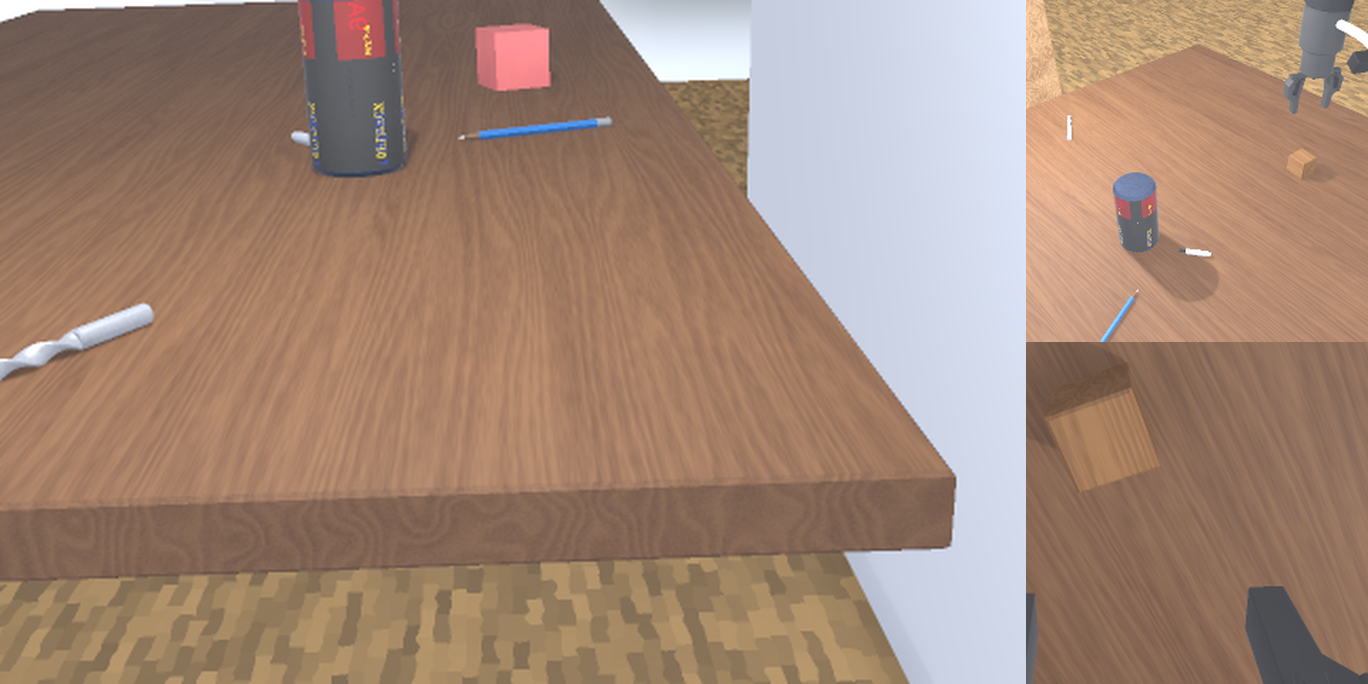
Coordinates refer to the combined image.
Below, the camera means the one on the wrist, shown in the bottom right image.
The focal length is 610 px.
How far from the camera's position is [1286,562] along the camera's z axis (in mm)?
354

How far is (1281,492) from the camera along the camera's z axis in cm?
33.0

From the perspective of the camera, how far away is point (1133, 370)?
284 mm

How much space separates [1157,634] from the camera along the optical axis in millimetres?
368
